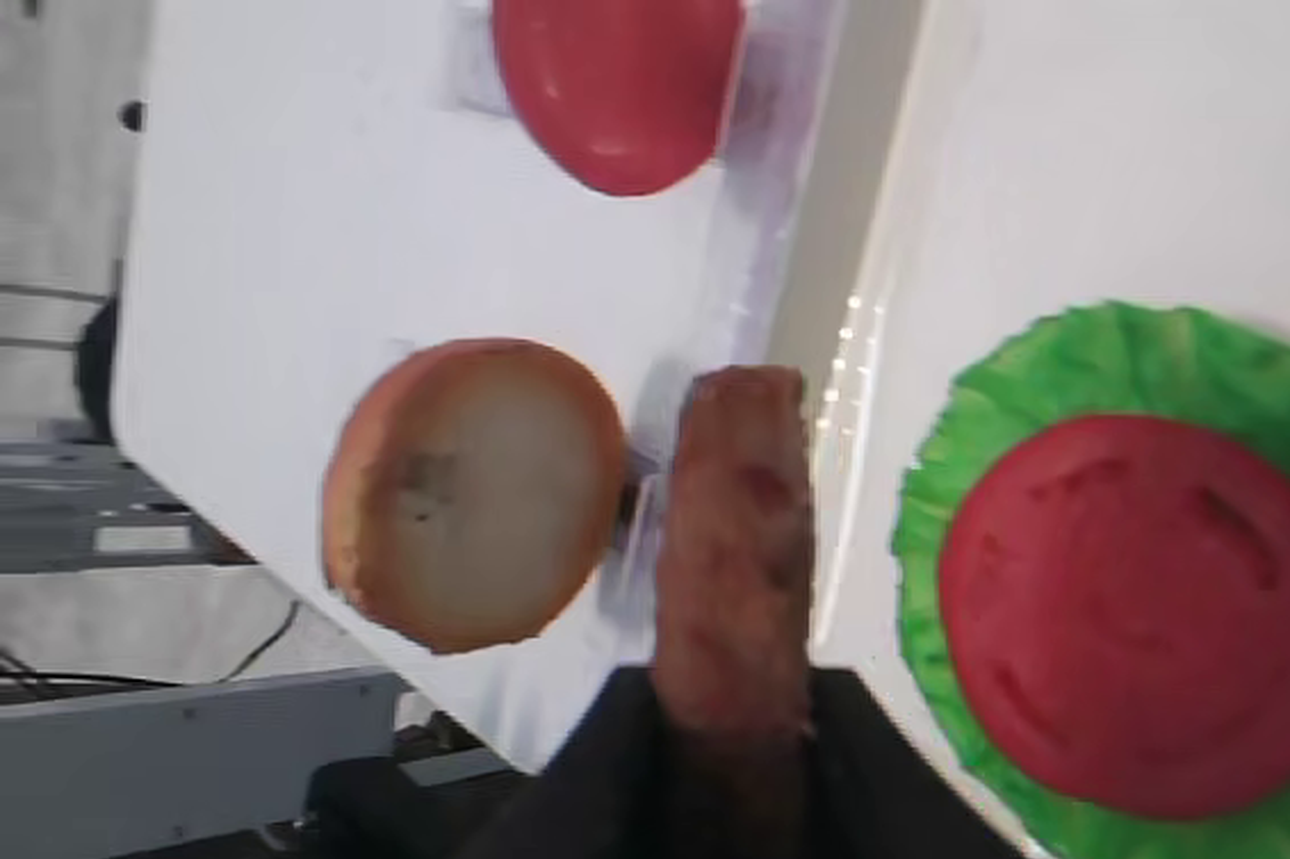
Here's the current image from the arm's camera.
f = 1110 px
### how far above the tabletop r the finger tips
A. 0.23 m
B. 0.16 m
B.

